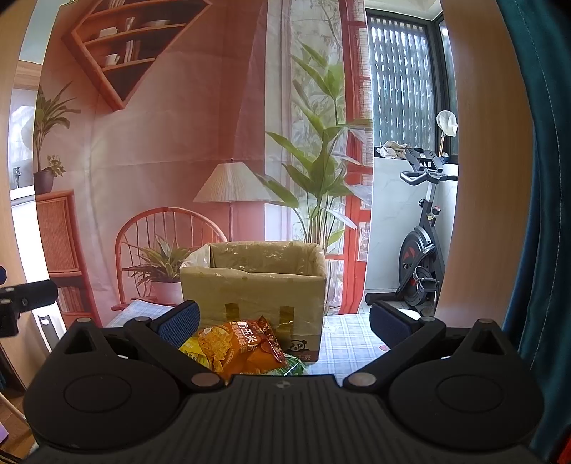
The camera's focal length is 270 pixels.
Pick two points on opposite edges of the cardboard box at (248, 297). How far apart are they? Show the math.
Physical span ≈ 29.0 cm
Edges: (182, 292), (324, 303)
Span in the image = √((324 - 182)² + (303 - 292)²) = 142 px
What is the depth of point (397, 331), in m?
0.099
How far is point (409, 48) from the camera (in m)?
1.608
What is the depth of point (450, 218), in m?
1.409
